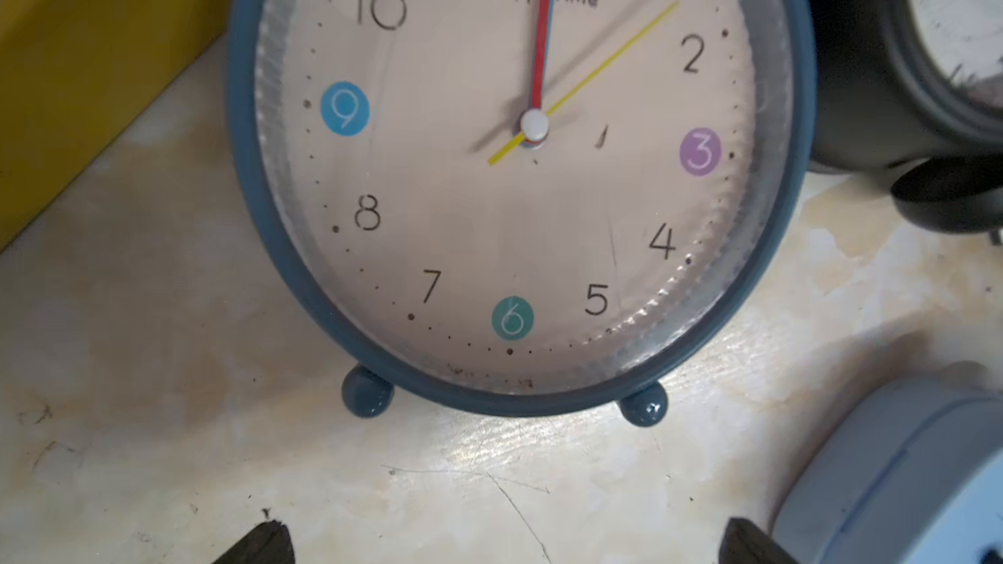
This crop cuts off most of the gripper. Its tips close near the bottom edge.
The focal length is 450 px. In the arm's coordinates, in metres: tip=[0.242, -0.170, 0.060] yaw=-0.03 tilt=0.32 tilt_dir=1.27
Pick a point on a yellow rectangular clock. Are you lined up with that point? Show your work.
Yellow rectangular clock: at (28, 23)
Where the gripper would land: (484, 438)
Error right in the picture ≈ -0.083 m
Error up in the picture ≈ 0.098 m
Picture right, in the arm's axes = (cos(yaw), sin(yaw)) = (cos(-0.03), sin(-0.03)) = (1.000, -0.030)
Picture up, in the arm's axes = (-sin(yaw), cos(yaw)) = (0.030, 1.000)
Move = error right · picture right + error up · picture up = -0.083 · (1.000, -0.030) + 0.098 · (0.030, 1.000) = (-0.080, 0.100) m
Goal = tip + move = (0.242, -0.170) + (-0.080, 0.100) = (0.162, -0.070) m
Length of the move = √((-0.080)² + 0.100²) = 0.128 m
Lined up (within 0.02 m)? 0.128 ≥ 0.02, so no
